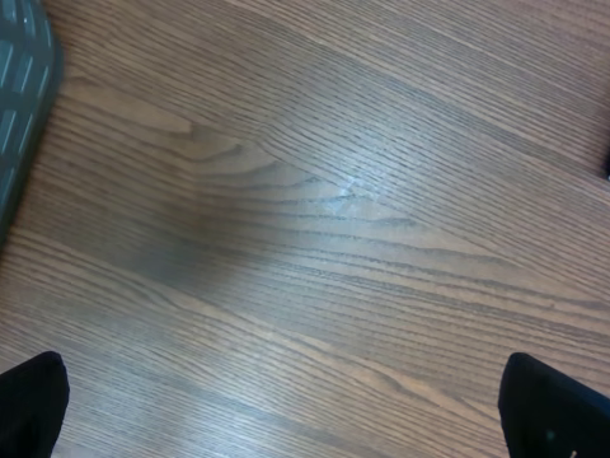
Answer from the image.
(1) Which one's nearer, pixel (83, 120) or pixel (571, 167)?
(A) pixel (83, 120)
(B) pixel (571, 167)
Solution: (A) pixel (83, 120)
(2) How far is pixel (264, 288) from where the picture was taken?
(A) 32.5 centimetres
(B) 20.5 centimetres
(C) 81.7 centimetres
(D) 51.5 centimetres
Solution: (A) 32.5 centimetres
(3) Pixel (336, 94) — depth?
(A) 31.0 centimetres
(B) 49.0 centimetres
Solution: (A) 31.0 centimetres
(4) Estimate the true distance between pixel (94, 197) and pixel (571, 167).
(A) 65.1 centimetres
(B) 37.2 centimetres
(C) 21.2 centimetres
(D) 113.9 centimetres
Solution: (B) 37.2 centimetres
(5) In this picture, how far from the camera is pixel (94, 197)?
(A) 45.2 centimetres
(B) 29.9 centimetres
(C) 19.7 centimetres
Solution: (B) 29.9 centimetres
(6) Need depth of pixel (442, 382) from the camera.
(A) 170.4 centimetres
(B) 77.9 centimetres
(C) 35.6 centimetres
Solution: (C) 35.6 centimetres
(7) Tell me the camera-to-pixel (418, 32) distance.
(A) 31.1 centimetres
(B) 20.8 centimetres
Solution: (A) 31.1 centimetres
